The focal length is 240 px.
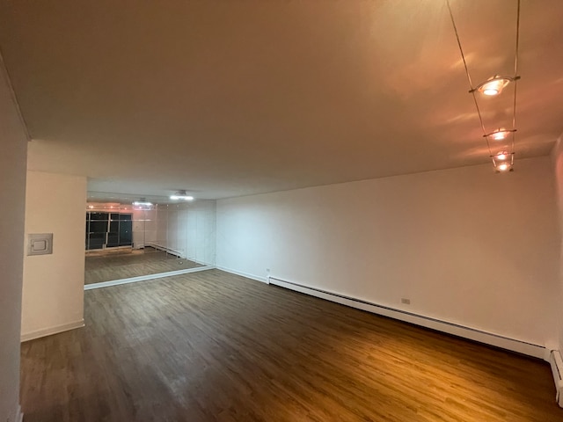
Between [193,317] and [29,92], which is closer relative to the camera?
[29,92]

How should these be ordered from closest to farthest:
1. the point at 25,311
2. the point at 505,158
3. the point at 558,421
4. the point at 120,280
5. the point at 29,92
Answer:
the point at 29,92 < the point at 558,421 < the point at 505,158 < the point at 25,311 < the point at 120,280

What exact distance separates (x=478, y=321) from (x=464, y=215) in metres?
1.48

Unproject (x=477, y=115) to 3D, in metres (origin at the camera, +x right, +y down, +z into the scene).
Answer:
(1.46, -0.71, 1.80)

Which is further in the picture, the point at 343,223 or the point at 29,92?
the point at 343,223

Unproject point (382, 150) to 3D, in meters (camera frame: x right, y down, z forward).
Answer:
(1.13, -0.68, 2.71)

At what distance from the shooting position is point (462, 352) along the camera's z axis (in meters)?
3.13

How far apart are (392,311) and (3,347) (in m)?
4.59

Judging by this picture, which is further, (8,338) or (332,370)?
(332,370)

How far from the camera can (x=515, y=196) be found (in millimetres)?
3135

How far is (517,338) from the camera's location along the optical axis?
309 centimetres

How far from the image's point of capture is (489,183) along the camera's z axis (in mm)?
3324

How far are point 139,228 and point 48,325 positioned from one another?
6.89 m

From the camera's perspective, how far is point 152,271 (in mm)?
7613

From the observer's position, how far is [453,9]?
89cm

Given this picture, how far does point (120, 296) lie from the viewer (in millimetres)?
5469

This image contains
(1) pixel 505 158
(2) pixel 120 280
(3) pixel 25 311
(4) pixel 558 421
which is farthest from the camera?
(2) pixel 120 280

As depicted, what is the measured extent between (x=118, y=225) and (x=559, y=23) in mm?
12262

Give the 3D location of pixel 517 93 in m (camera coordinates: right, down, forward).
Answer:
(1.46, -0.72, 1.49)

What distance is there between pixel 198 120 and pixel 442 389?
3.45 metres

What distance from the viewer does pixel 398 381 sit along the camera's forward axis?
2596mm

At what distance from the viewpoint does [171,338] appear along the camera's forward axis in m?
3.54

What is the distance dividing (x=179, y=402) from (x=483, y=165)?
4639 mm
